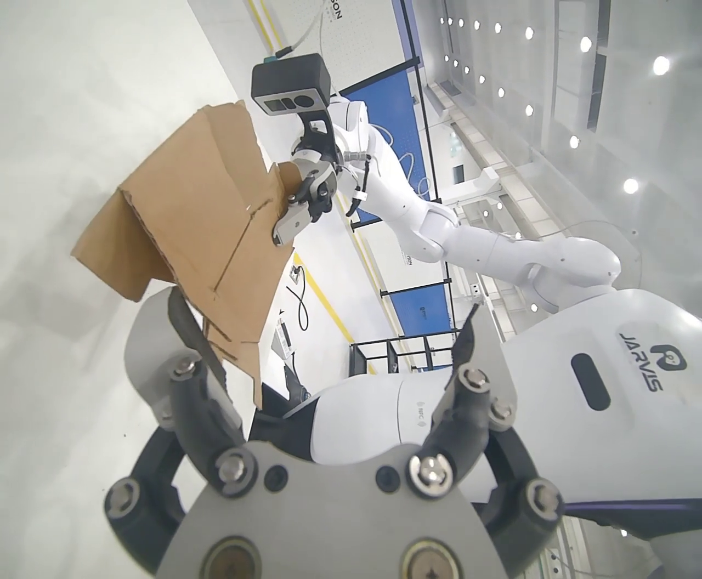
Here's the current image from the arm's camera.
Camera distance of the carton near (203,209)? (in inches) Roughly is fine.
6in
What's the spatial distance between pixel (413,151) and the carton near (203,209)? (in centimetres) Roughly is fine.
321cm
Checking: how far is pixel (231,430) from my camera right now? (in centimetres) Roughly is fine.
7cm
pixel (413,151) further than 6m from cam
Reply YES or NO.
NO
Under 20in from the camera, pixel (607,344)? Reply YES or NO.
YES
